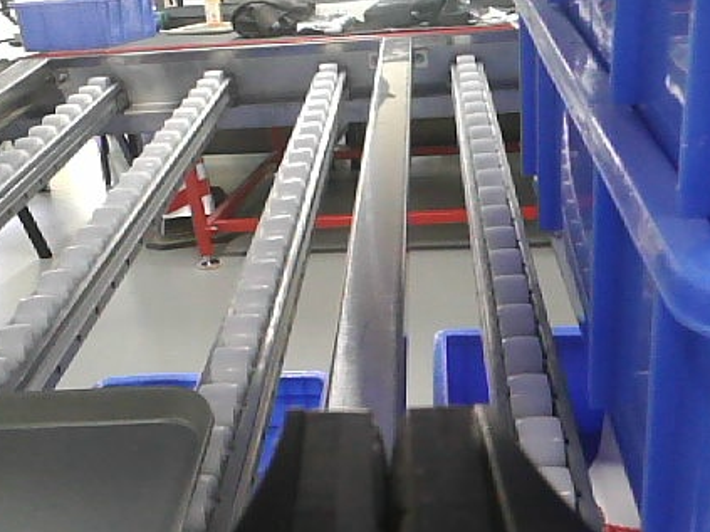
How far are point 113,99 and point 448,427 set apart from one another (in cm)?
109.4

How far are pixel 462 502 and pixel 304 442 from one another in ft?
0.072

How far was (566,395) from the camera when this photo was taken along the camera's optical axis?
0.467m

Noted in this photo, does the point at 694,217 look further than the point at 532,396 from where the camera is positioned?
No

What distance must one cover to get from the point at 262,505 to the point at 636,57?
0.930ft

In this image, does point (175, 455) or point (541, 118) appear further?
point (541, 118)

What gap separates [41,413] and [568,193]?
1.225ft

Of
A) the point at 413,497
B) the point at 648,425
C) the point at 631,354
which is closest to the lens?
the point at 413,497

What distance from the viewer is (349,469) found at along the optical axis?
0.097m

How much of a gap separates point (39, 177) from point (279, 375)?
0.486 metres

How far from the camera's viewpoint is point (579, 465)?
0.427 metres

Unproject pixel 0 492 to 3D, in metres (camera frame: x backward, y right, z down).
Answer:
(-0.395, -0.163, 0.104)

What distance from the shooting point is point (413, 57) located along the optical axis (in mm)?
1109

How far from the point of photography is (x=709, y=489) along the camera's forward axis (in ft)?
0.828

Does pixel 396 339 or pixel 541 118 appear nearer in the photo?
pixel 396 339

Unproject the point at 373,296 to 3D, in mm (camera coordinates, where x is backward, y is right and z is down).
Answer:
(-515, 12, 19)

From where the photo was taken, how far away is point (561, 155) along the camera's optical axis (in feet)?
2.041

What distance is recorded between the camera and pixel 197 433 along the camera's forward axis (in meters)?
0.416

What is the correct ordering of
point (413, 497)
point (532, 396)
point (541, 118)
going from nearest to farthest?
point (413, 497) < point (532, 396) < point (541, 118)

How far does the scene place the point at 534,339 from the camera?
0.516 m

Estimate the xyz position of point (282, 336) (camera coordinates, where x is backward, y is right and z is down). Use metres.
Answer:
(-0.567, -0.049, 0.048)

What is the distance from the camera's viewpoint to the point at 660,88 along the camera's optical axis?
0.993ft

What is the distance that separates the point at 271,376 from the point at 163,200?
34.8cm
